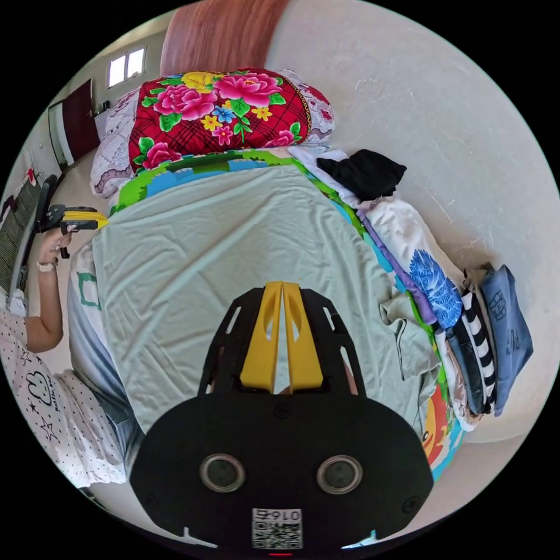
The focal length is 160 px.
- Is the gap between the camera and point (205, 276) smaller than 10 centimetres? (yes/no)
= no
- How far is point (311, 304) from me, looking through this camera in cm?
= 9.4
- How far from point (311, 304) is point (376, 158) in cm?
= 78.3
- Can you tell how far point (380, 249) is from the camera in cm?
= 41.7
